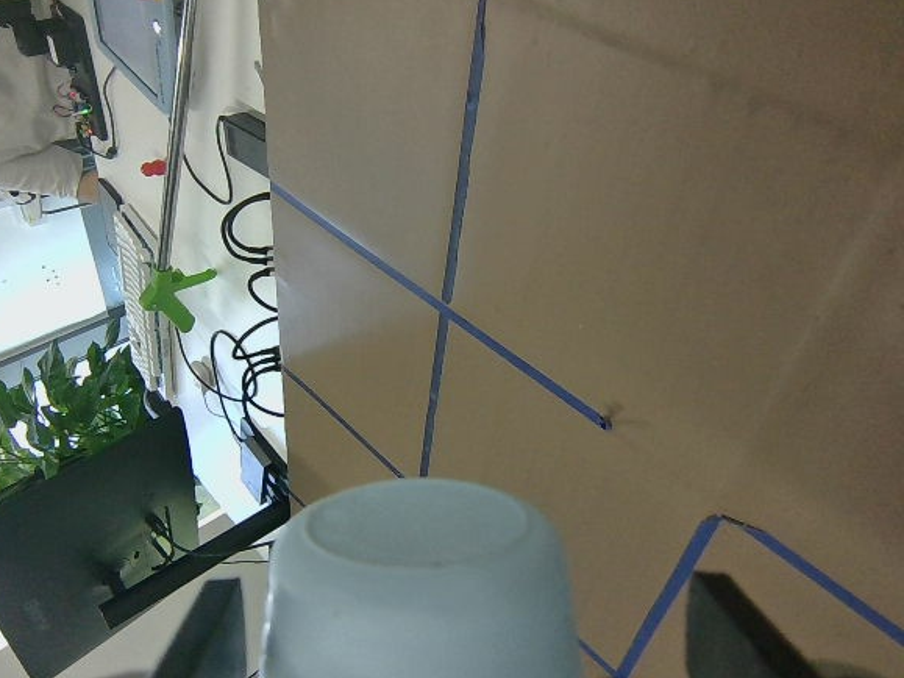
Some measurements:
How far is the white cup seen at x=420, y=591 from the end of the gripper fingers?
0.045 metres from the fingertips.
